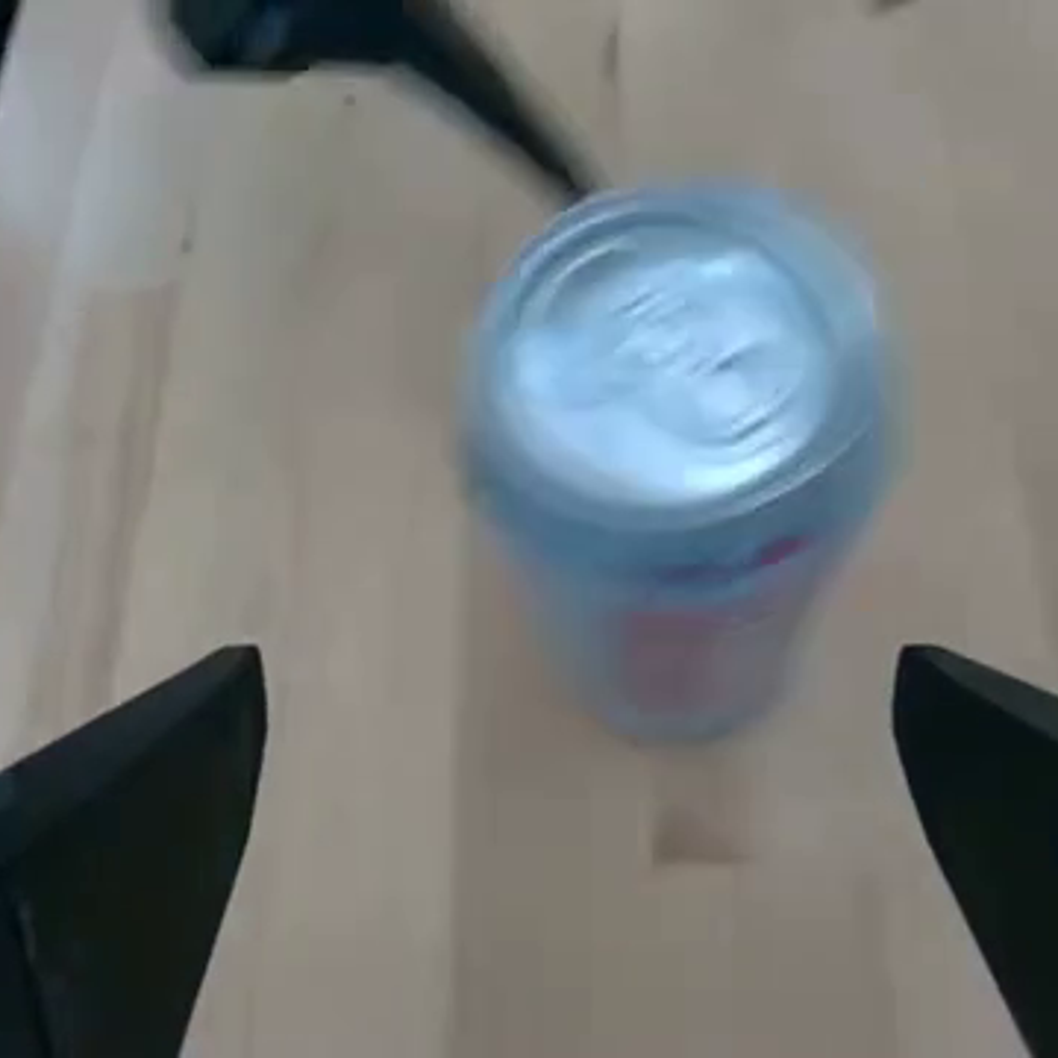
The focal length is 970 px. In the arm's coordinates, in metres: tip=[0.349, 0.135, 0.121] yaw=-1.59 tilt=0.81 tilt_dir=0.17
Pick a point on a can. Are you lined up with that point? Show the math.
Can: pixel (683, 268)
Where the gripper would land, going straight down: (647, 838)
Offset right in the image ≈ 0.016 m
Offset up in the image ≈ 0.069 m
Image right, in the arm's axes = (cos(yaw), sin(yaw)) = (cos(-1.59), sin(-1.59)) = (-0.019, -1.000)
Image up, in the arm's axes = (-sin(yaw), cos(yaw)) = (1.000, -0.019)
Move = offset right × image right + offset up × image up = 0.016 × (-0.019, -1.000) + 0.069 × (1.000, -0.019) = (0.069, -0.017) m
Goal = tip + move = (0.349, 0.135) + (0.069, -0.017) = (0.418, 0.118) m
Distance to move = √(0.069² + (-0.017)²) = 0.071 m
Lined up (within 0.02 m)? 0.071 ≥ 0.02, so no
